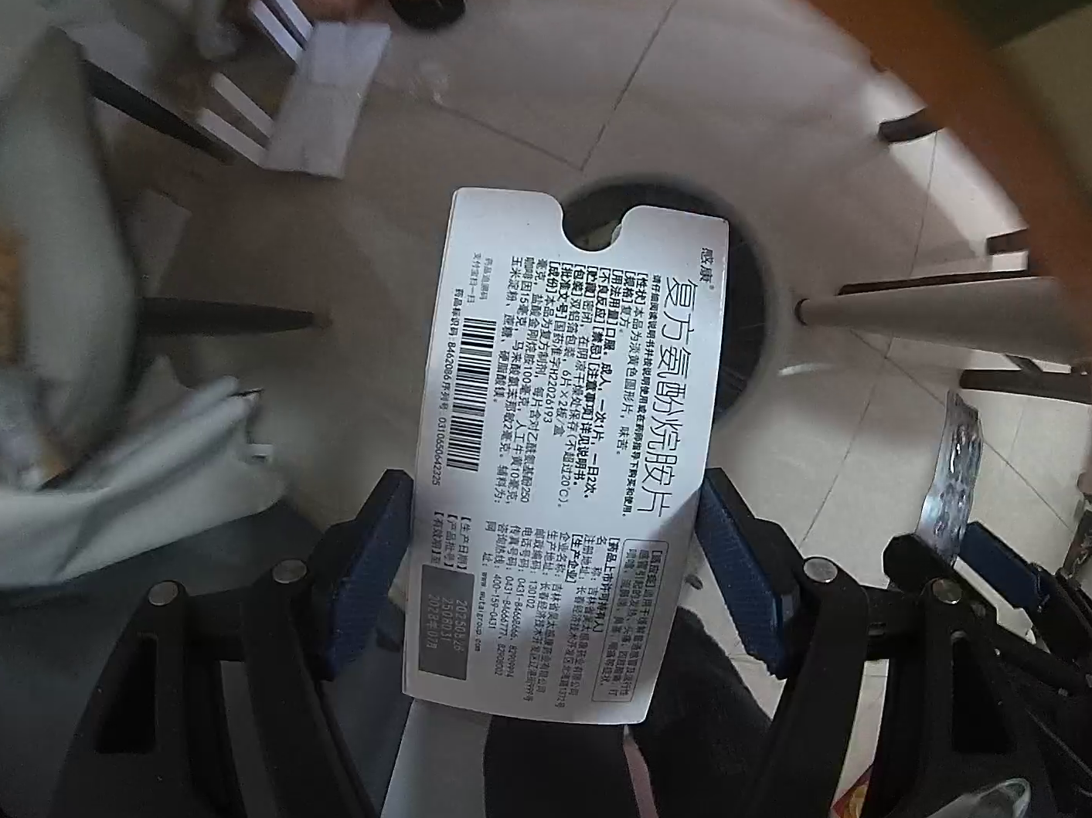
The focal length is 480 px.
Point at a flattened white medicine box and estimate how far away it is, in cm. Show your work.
Pixel: (573, 443)
Edges: (418, 442), (703, 478)
Size in the image = sqrt((703 - 418)^2 + (478 - 442)^2) = 287 px
Physical size: about 7.2 cm
Depth = focal length * physical size / size in the image = 480 * 7.2 / 287 = 12.0 cm
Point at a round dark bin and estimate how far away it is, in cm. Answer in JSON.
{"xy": [743, 320], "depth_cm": 41.6}
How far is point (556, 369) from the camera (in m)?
0.113
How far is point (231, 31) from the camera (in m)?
0.466
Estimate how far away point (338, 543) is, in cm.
8.0
